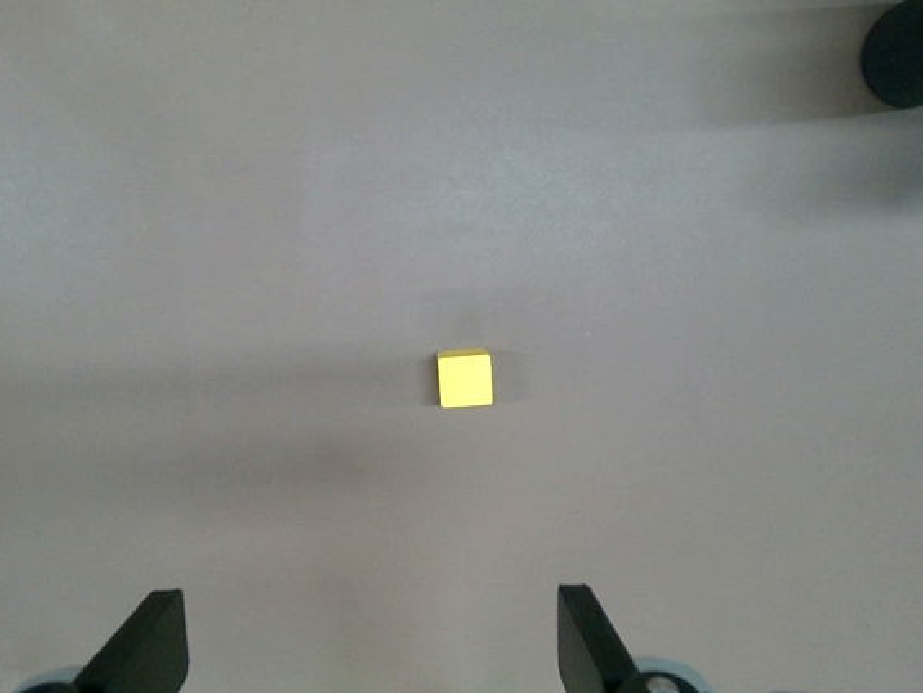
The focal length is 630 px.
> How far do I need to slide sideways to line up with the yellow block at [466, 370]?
For the yellow block at [466, 370]: 0.064 meters right.
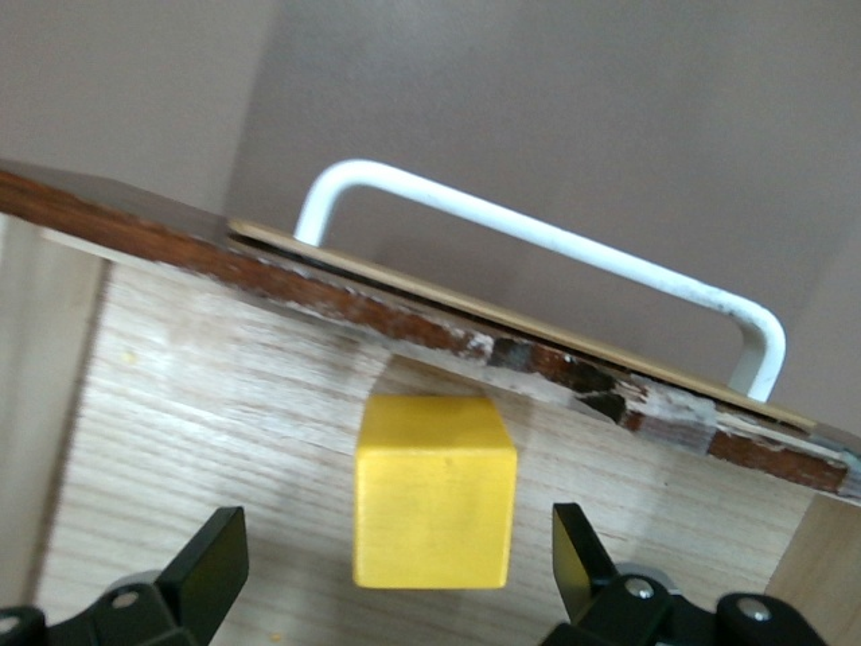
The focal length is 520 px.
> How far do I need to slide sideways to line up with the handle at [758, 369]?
For the handle at [758, 369]: 0.121 meters right.
